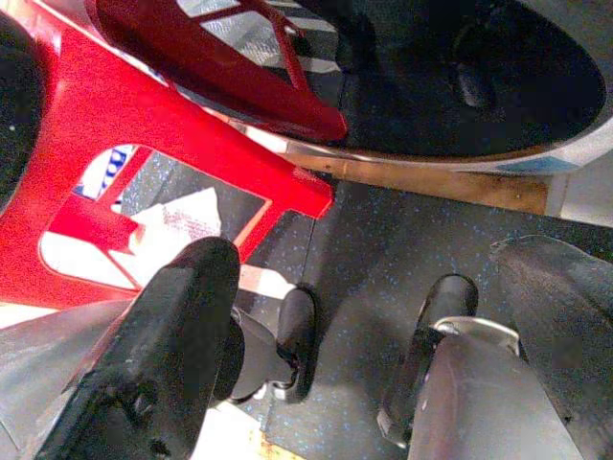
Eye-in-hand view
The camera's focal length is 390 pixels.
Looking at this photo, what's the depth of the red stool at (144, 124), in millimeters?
~334 millimeters

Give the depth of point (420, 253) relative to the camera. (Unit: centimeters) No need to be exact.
~63 centimeters

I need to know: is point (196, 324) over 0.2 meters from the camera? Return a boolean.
false

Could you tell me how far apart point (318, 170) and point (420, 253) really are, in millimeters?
~230 millimeters

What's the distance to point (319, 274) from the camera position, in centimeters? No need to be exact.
~68 centimeters

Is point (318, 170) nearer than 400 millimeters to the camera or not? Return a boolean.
false

